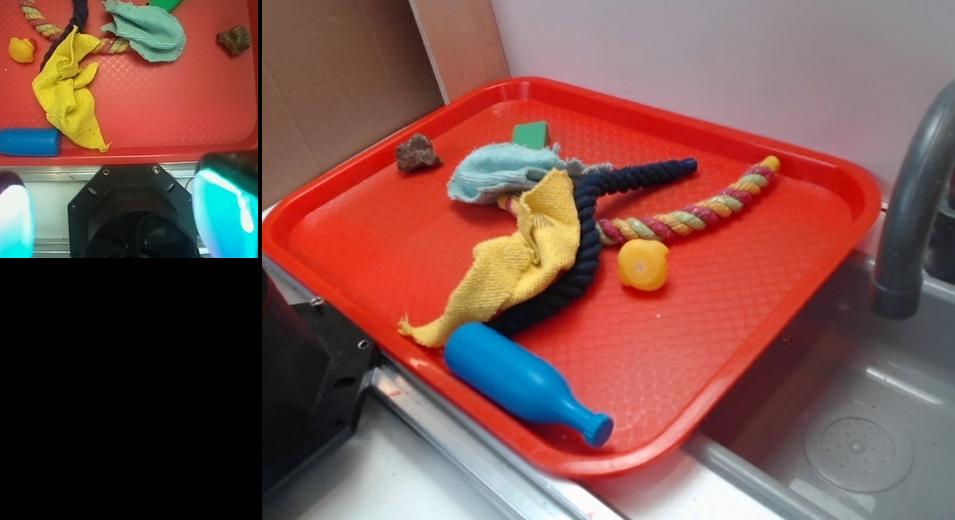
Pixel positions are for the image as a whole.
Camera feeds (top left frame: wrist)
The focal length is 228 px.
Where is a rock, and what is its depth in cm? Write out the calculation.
Location: (236, 40)
Endpoints: (230, 29), (240, 55)
Size in pixels = √((240 − 230)² + (55 − 29)²) = 28 px
True size ≈ 3.5 cm
Depth = focal length × true size / size in pixels = 228 × 3.5 / 28 = 28.5 cm
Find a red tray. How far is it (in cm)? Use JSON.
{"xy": [194, 124], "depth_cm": 28.5}
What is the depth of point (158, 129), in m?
0.28
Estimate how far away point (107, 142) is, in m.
0.28
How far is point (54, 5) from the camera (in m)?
0.28
